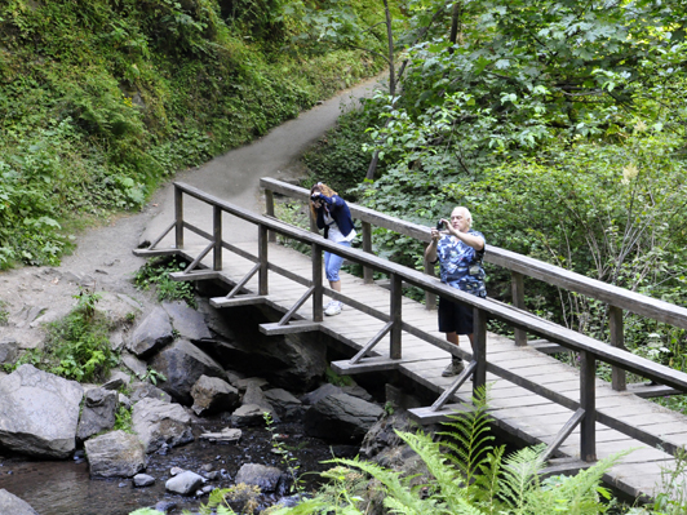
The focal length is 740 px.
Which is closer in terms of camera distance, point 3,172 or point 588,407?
point 588,407

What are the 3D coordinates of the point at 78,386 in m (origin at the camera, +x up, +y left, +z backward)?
(-1.45, 2.98, -8.28)

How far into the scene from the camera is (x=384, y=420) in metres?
6.94

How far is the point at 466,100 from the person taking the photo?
10.0m

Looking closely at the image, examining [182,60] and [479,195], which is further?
[182,60]

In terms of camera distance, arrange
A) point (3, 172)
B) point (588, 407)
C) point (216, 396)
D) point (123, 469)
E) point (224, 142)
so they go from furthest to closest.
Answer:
1. point (224, 142)
2. point (3, 172)
3. point (216, 396)
4. point (123, 469)
5. point (588, 407)

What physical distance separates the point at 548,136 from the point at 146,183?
7964mm

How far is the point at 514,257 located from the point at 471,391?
1.48 metres

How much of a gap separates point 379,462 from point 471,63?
6486 mm

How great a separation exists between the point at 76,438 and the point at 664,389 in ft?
19.2

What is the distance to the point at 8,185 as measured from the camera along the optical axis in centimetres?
1080

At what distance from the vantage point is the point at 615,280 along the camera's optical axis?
794 cm

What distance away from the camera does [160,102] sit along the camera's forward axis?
53.2 ft

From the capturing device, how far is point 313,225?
9.92 m

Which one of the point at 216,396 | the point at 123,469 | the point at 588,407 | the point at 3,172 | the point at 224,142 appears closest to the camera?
the point at 588,407

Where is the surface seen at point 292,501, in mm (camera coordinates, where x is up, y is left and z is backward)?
(-2285, 477, -6900)

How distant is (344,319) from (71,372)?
3.28 meters

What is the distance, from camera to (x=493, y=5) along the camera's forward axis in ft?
35.1

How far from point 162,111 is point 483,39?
749 centimetres

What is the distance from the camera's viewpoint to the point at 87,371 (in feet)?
28.3

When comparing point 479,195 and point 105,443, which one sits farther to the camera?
point 479,195

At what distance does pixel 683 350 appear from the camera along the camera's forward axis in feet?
25.9

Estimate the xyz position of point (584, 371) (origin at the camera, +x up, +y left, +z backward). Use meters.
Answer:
(-0.75, -1.59, -4.85)
